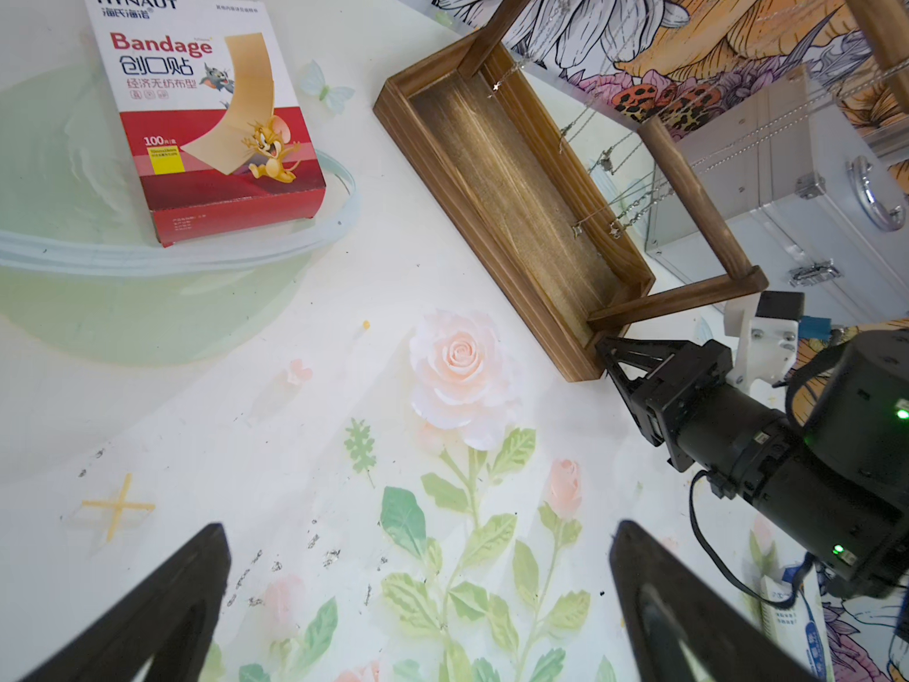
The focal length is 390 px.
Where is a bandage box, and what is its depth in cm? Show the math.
Position in the image: (202, 91)
Opposite edges: (123, 125), (287, 74)
Size in the image = √((287 - 123)² + (125 - 74)²) = 172 px
Real size ≈ 10.4 cm
Distance = focal length · real size / size in the image = 390 · 10.4 / 172 = 23.6 cm
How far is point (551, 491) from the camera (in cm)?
35.2
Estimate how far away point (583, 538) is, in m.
0.36
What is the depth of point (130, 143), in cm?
21.6
